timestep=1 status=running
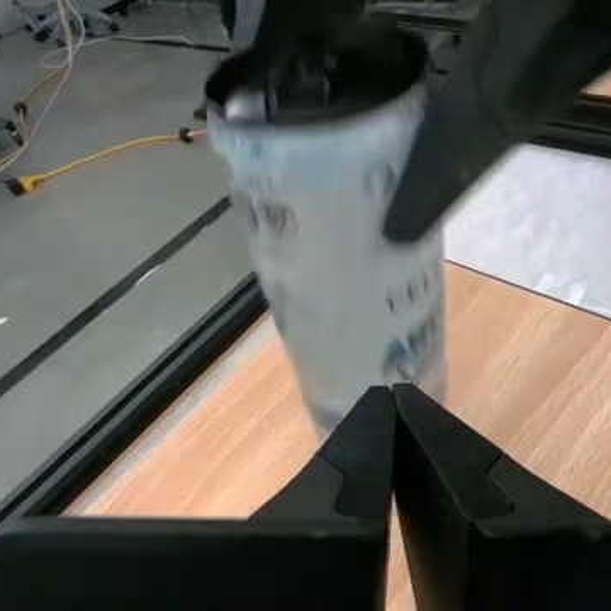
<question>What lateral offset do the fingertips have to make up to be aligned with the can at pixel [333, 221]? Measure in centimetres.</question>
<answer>Something like 1.0 cm to the left.</answer>
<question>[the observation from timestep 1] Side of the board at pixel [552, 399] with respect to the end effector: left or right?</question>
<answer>I'd say right.</answer>
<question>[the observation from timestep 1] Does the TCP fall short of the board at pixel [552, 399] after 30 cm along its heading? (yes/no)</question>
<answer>no</answer>
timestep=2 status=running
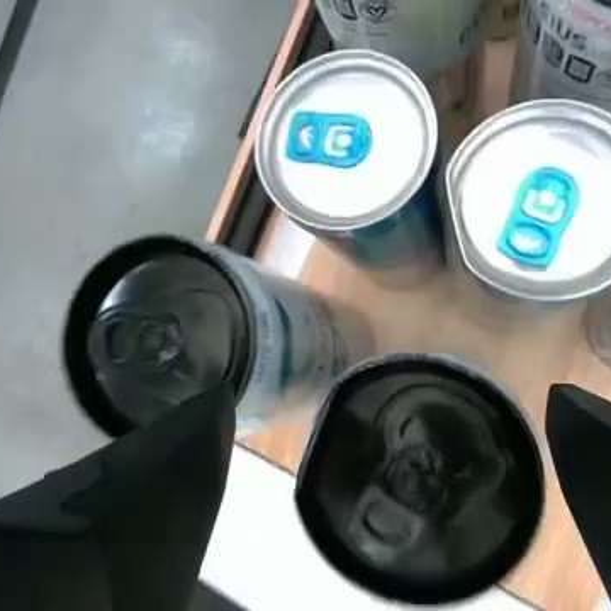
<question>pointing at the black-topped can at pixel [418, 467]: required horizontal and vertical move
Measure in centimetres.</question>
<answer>0.8 cm to the right and 1.8 cm down should do it.</answer>
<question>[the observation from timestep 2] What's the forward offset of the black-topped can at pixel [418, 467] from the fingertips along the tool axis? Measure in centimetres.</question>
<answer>Close to 0.5 cm.</answer>
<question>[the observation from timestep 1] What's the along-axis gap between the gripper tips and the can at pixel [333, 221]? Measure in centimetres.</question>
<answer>Around 3.4 cm to go.</answer>
